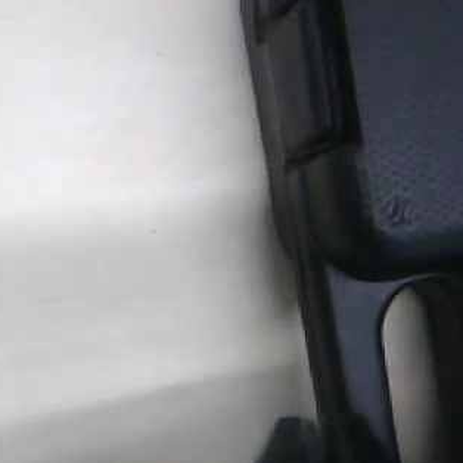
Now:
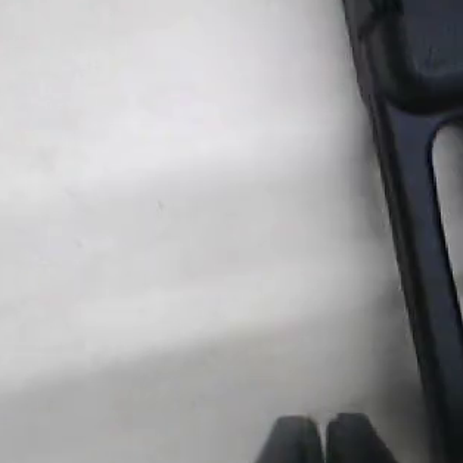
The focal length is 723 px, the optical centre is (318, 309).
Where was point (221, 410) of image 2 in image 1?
out of view
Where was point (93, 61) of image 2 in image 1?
out of view
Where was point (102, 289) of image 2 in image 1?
out of view
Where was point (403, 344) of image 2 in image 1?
out of view
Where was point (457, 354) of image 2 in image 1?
out of view
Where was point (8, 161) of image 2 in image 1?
out of view
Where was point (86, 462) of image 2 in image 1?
out of view
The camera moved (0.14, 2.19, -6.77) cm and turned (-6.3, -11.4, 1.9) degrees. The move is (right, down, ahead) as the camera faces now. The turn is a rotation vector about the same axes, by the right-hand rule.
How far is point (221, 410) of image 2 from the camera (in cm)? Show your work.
Same point in image 1: out of view, so can't triangulate
Depth by eye: about 25.6 cm
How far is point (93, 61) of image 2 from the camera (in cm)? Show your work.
Same point in image 1: out of view, so can't triangulate
Depth by eye: about 23.8 cm
